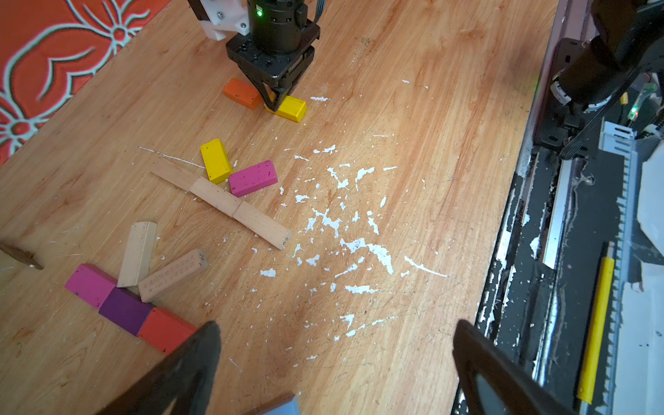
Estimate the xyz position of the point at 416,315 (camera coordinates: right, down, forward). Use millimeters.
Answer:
(88, 118, 256)

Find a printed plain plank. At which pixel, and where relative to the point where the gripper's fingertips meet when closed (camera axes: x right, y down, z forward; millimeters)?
(172, 275), offset (-195, 33, 180)

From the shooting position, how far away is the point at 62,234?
32.1cm

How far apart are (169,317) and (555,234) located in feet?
1.495

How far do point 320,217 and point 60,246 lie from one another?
35.7 centimetres

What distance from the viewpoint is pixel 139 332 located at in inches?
10.08

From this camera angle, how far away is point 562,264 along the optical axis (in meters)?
0.263

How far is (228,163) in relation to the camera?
1.093ft

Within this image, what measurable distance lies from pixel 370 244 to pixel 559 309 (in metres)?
0.208

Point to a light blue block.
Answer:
(284, 407)

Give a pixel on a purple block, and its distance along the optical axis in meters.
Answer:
(123, 310), 0.265 meters

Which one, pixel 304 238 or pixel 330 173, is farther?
pixel 330 173

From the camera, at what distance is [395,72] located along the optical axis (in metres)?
0.380

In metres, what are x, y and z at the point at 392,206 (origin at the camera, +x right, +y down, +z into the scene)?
(0.072, 0.007, 0.301)

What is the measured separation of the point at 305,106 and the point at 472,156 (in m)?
0.249

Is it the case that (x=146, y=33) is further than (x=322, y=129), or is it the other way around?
(x=146, y=33)

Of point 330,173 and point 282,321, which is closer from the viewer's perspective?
point 282,321

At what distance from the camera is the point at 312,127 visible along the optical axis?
1.157ft

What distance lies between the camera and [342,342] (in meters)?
0.252

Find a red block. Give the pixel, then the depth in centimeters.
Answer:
(165, 329), 25.5 centimeters

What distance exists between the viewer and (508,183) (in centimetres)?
30.1
